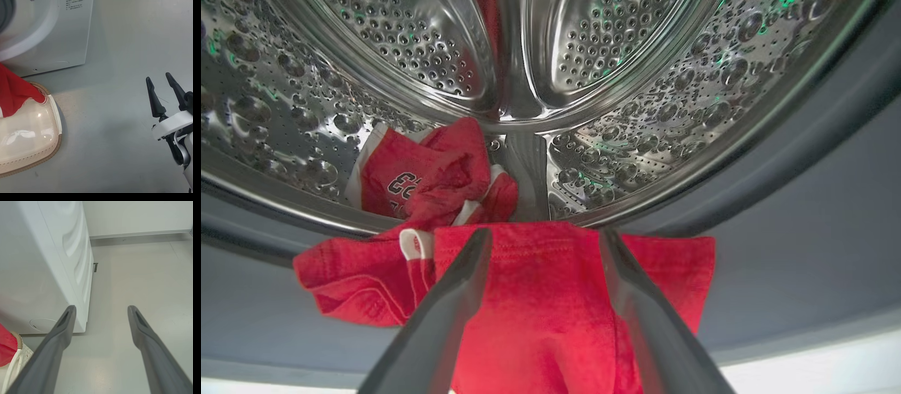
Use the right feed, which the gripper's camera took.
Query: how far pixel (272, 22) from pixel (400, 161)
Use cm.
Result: Straight line: 16.3 centimetres.
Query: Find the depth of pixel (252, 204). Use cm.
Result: I'd say 14.8 centimetres.
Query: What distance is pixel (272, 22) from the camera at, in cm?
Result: Estimated at 22.1 centimetres.
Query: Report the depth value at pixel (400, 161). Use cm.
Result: 26.9 centimetres.
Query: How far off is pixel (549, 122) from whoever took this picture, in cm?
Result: 37.6 centimetres from the camera.
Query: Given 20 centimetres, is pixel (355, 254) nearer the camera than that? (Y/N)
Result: Y.
